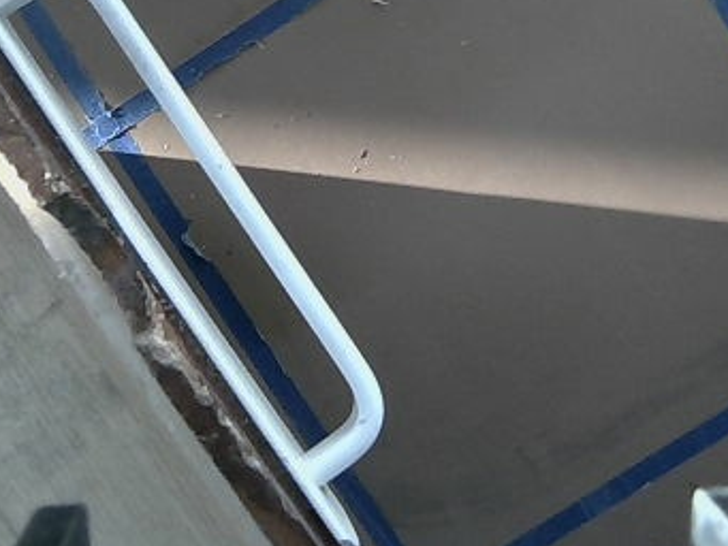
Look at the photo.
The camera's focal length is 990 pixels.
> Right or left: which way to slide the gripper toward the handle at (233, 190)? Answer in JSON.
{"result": "left"}
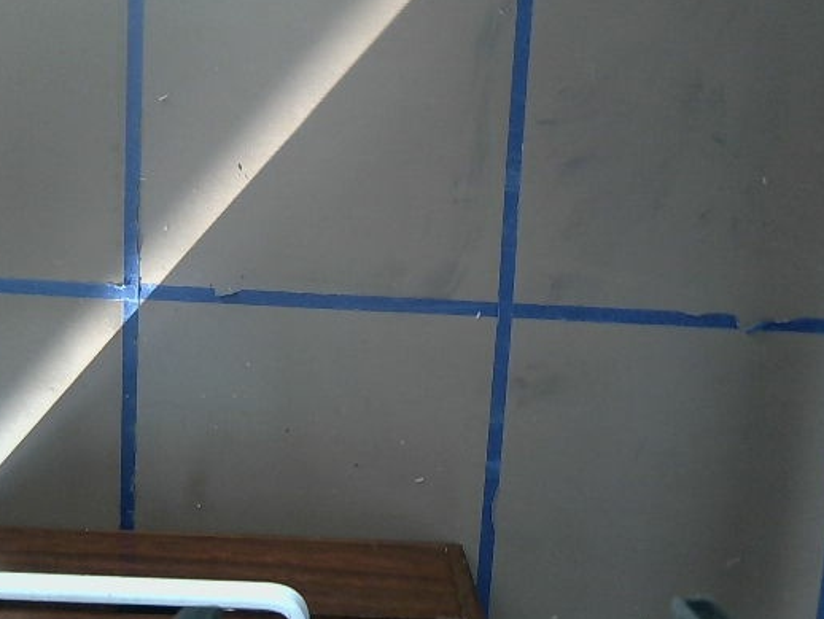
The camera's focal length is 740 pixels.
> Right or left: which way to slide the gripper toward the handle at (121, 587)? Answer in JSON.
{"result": "left"}
